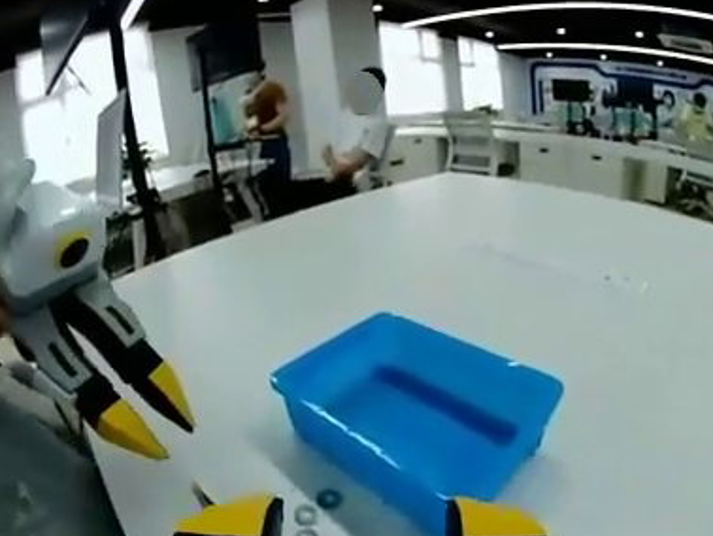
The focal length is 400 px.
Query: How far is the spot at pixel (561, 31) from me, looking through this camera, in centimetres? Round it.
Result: 454 centimetres
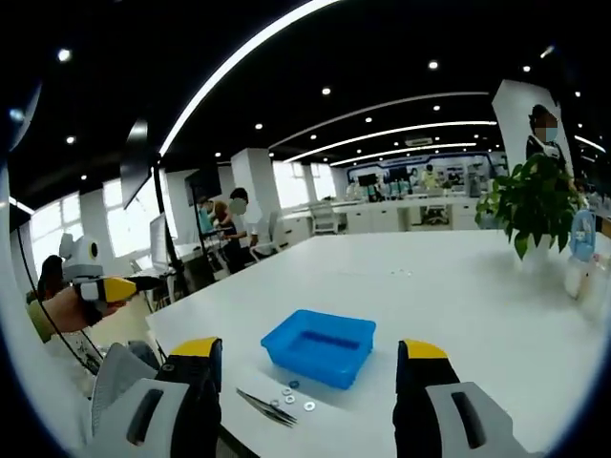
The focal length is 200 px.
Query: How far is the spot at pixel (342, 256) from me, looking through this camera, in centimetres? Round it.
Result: 87 centimetres
